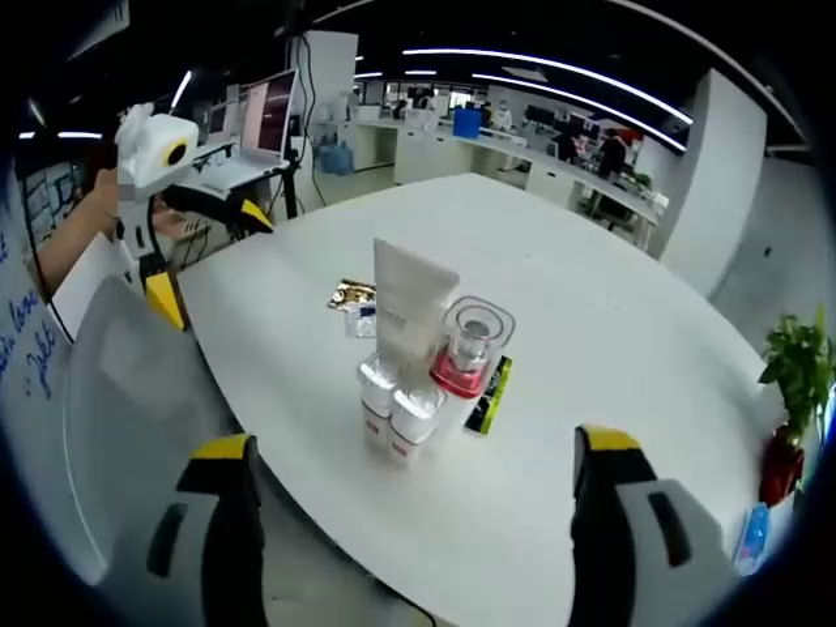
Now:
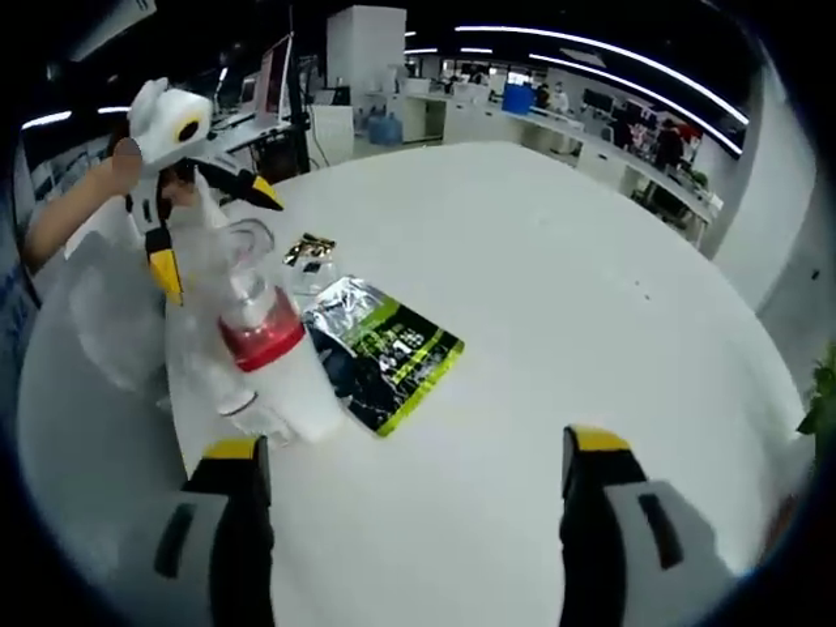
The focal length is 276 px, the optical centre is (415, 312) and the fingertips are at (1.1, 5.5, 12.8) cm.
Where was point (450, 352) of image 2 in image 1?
[503, 371]
